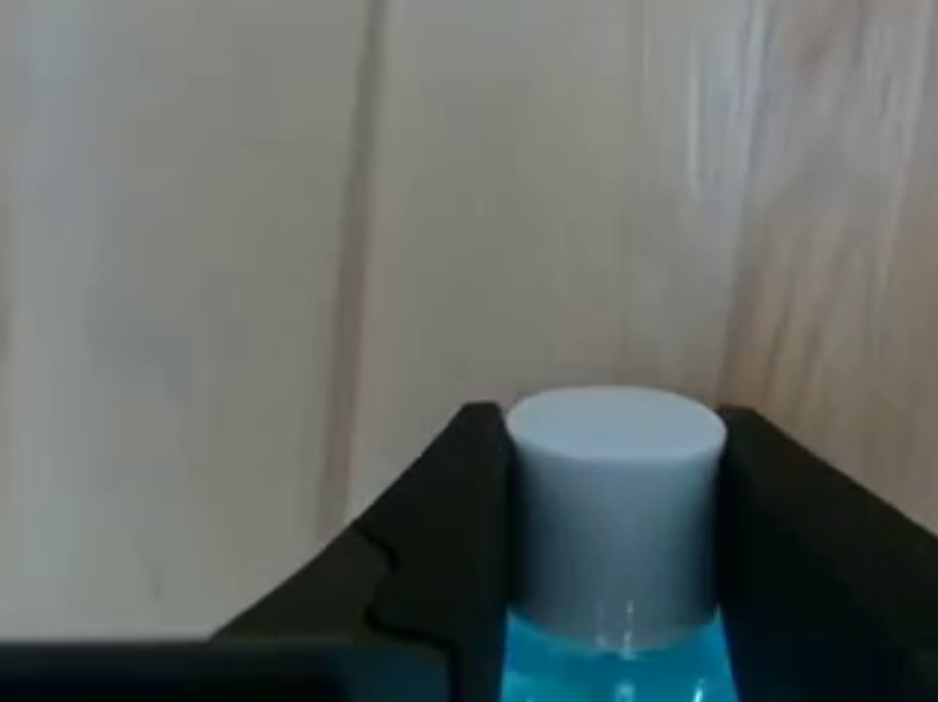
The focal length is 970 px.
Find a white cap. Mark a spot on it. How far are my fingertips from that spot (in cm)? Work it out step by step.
Where the fingertips would meet: at (610, 444), depth ≈ 10.9 cm
White cap: at (619, 443), depth ≈ 9.1 cm
Forward = object depth − fingertip depth = 9.1 − 10.9 = -1.8 cm
Right of the fingertips ≈ -0.1 cm
Down from the fingertips ≈ -0.3 cm
Total distance = √(forward² + right² + down²) = √((-1.8)² + (-0.1)² + (-0.3)²) = 1.8 cm
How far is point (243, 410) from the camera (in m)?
0.117
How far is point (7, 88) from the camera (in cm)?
11.3
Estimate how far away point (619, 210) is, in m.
0.112
